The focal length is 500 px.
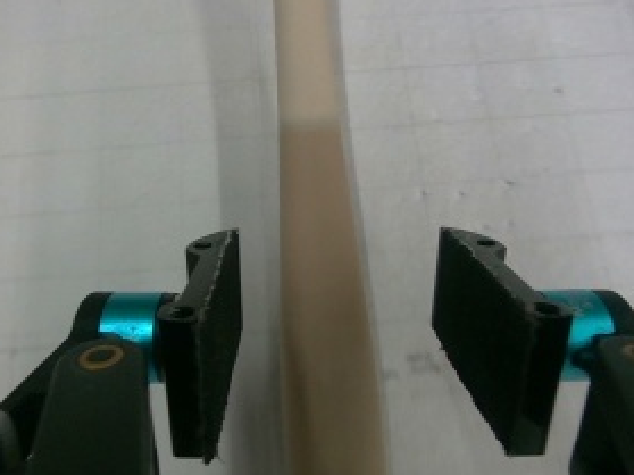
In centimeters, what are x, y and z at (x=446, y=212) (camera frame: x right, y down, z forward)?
(3.7, -0.7, 14.6)

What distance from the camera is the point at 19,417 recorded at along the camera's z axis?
2.43 inches

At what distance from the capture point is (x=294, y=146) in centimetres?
14.5

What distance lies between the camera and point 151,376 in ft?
0.236

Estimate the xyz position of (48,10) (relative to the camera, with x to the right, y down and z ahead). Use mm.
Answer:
(-90, -76, 161)

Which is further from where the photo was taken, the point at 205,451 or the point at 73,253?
the point at 73,253

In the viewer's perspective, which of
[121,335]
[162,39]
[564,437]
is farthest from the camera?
[162,39]

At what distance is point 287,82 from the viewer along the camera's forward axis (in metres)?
0.154

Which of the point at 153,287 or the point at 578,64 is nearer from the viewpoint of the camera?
the point at 153,287

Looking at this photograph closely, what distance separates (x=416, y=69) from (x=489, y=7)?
0.035 metres

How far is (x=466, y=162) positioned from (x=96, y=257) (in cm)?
11.2

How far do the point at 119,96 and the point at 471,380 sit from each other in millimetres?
130

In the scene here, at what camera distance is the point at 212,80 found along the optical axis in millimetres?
155

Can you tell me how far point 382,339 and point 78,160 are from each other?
0.104 metres

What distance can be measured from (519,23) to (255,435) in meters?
0.151

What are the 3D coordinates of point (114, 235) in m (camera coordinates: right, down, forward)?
(-0.058, -0.001, 0.140)

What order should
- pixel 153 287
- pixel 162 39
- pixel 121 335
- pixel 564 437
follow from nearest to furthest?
1. pixel 121 335
2. pixel 564 437
3. pixel 153 287
4. pixel 162 39

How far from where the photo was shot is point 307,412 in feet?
0.384

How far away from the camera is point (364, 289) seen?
13.8 centimetres

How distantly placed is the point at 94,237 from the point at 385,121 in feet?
0.306

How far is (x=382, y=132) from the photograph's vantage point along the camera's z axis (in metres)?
0.153

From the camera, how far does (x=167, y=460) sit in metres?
0.118

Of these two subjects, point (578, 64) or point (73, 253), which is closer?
point (73, 253)
